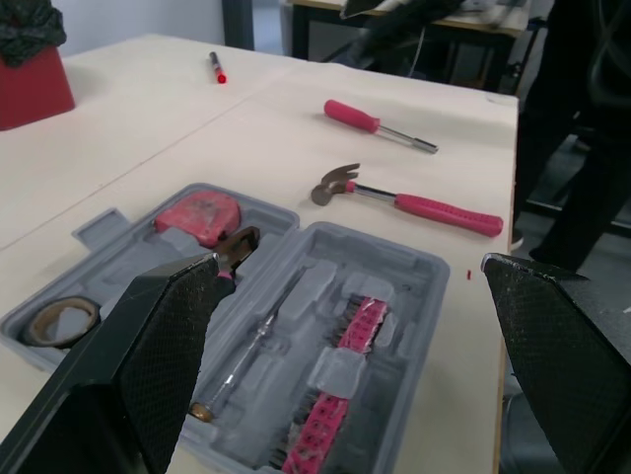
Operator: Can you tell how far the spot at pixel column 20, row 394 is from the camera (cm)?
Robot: 21.3cm
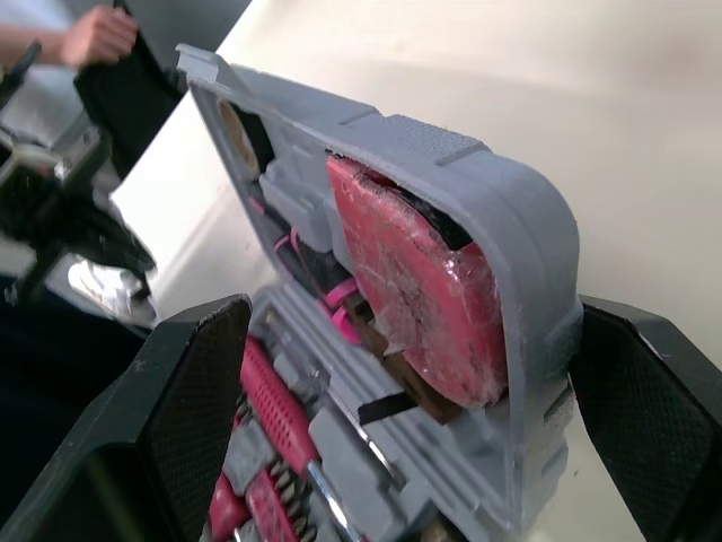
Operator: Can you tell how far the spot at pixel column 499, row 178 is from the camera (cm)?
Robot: 7.3cm
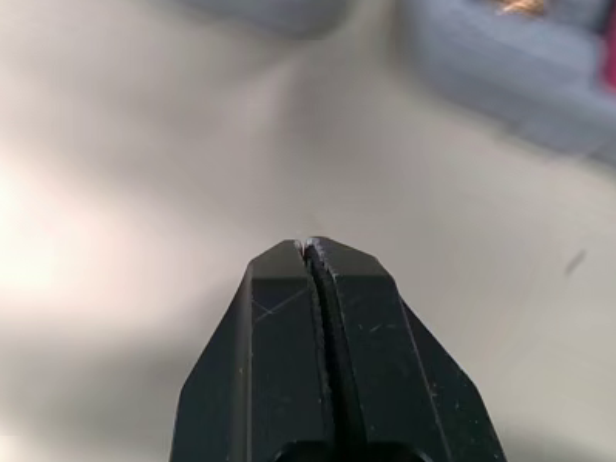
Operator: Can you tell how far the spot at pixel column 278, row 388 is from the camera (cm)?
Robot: 6.2cm
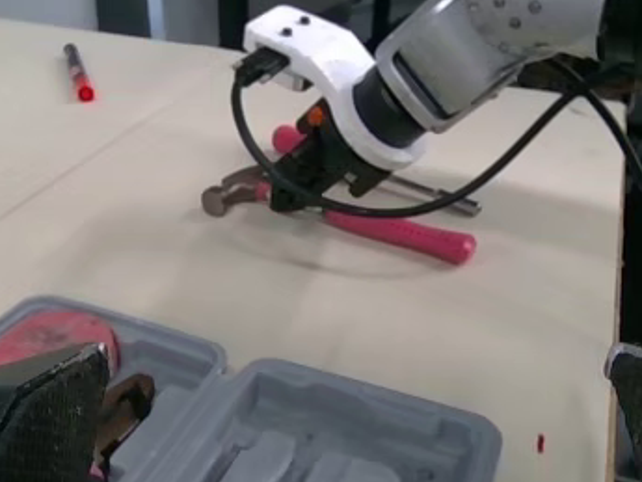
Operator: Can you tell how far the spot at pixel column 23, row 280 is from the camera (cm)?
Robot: 41.5cm
